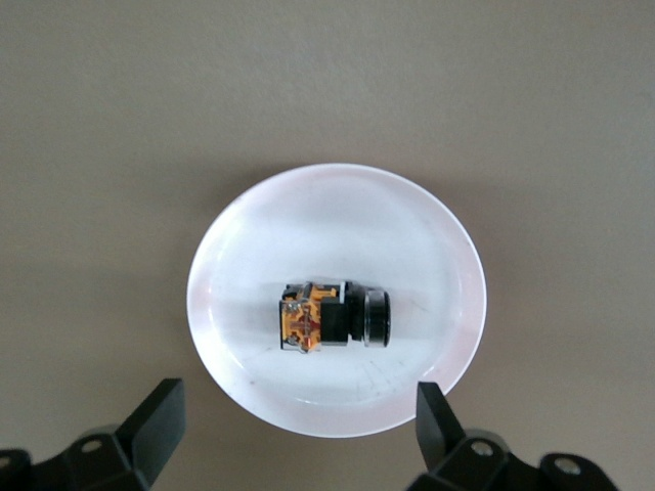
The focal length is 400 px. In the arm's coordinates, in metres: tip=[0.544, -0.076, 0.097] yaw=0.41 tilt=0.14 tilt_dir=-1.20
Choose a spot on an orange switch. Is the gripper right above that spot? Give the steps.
Orange switch: pixel (335, 316)
Going straight down, the gripper lands at: (311, 315)
Gap right in the picture ~ 0.014 m
Gap up in the picture ~ 0.000 m
Picture right, in the arm's axes = (cos(yaw), sin(yaw)) = (cos(0.41), sin(0.41)) = (0.917, 0.399)
Picture up, in the arm's axes = (-sin(yaw), cos(yaw)) = (-0.399, 0.917)
Move = gap right * picture right + gap up * picture up = 0.014 * (0.917, 0.399) + 0.000 * (-0.399, 0.917) = (0.013, 0.006) m
New position = tip + move = (0.544, -0.076) + (0.013, 0.006) = (0.557, -0.070) m
Distance to move = sqrt(0.013**2 + 0.006**2) = 0.014 m
Lined up (within 0.02 m)? 0.014 < 0.02, so yes
